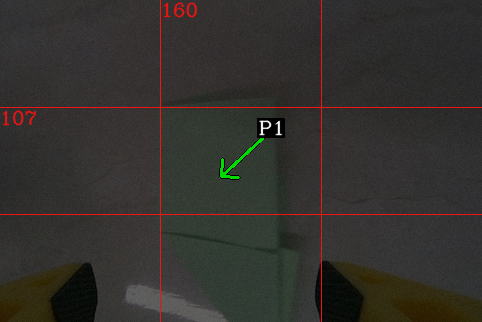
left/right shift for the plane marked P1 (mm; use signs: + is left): -14
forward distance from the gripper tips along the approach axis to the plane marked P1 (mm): 153
